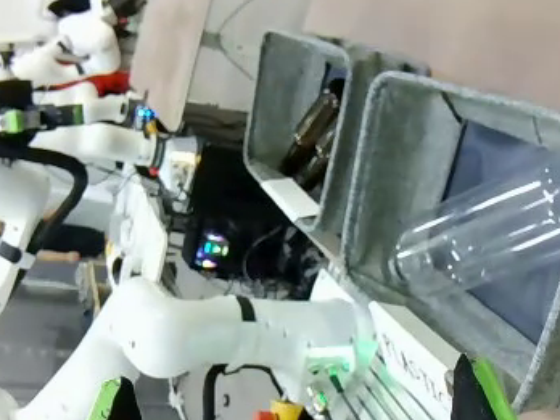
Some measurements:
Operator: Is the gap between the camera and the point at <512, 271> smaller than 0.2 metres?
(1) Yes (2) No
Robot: (2)
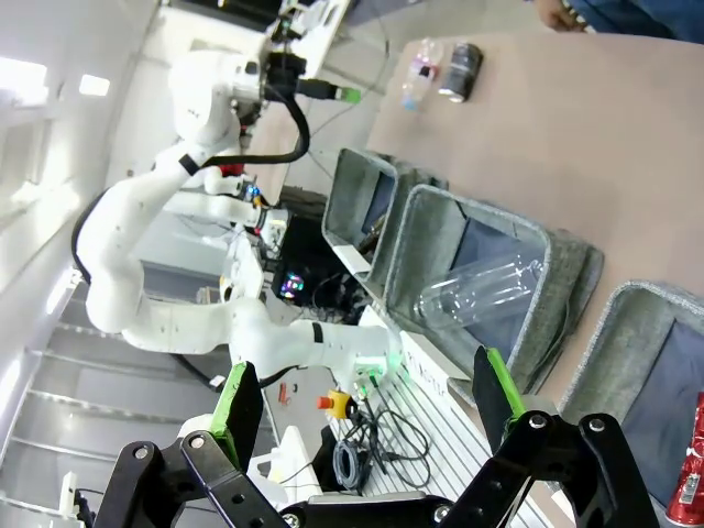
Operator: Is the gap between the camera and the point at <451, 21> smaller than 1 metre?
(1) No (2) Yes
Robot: (1)
